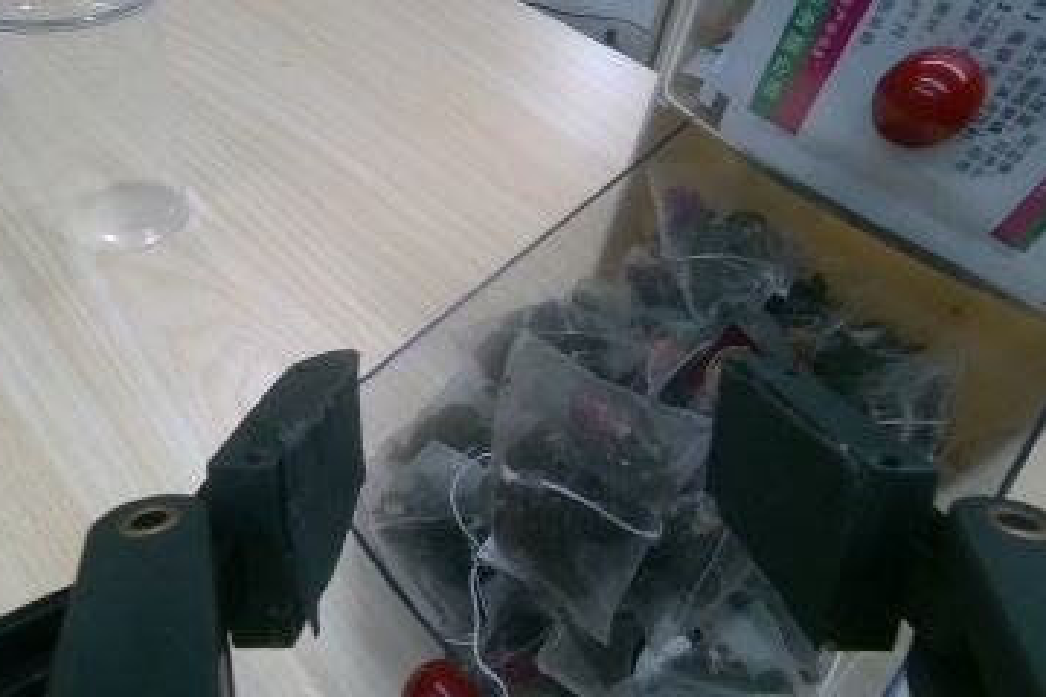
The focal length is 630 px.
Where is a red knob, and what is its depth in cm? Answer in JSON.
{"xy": [931, 88], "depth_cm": 11.2}
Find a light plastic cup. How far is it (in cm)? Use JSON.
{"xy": [62, 56], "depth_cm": 19.0}
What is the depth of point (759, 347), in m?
0.174
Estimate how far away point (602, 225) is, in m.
0.199
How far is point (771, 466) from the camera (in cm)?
8.4
